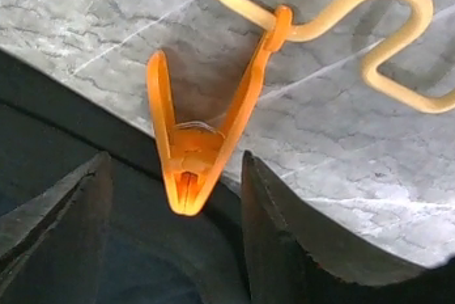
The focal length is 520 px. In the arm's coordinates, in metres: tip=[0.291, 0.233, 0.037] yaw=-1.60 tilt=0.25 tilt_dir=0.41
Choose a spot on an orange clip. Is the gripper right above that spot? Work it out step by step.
Orange clip: pixel (195, 151)
Where the gripper would land: (177, 147)
Gap right in the picture ≈ 0.005 m
Gap up in the picture ≈ -0.003 m
Picture right, in the arm's axes = (cos(yaw), sin(yaw)) = (cos(-1.60), sin(-1.60)) = (-0.029, -1.000)
Picture up, in the arm's axes = (-sin(yaw), cos(yaw)) = (1.000, -0.029)
Move = gap right × picture right + gap up × picture up = 0.005 × (-0.029, -1.000) + (-0.003) × (1.000, -0.029) = (-0.003, -0.005) m
New position = tip + move = (0.291, 0.233) + (-0.003, -0.005) = (0.288, 0.228) m
Distance to move = √((-0.003)² + (-0.005)²) = 0.006 m
Lined up (within 0.02 m)? 0.006 < 0.02, so yes
